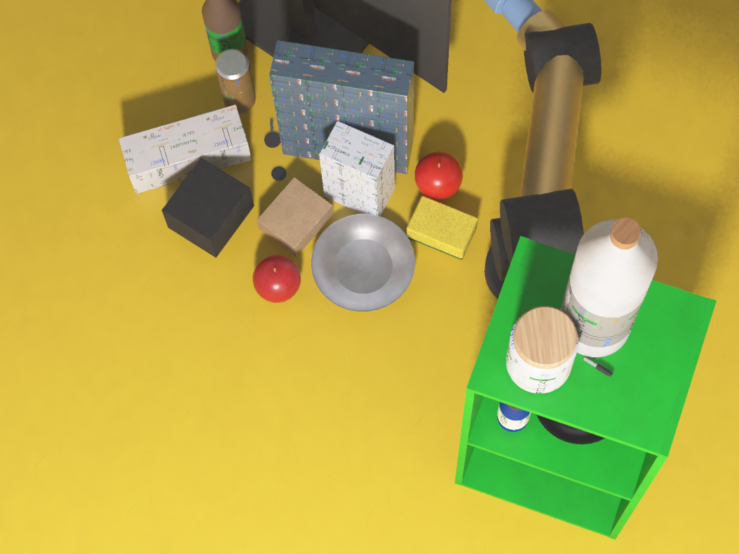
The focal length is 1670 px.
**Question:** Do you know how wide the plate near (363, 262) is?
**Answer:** 0.16 m

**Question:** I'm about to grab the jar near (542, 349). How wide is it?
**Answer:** 0.08 m

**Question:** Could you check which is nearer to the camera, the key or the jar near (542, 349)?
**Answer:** the jar

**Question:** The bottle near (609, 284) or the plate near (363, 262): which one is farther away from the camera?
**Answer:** the plate

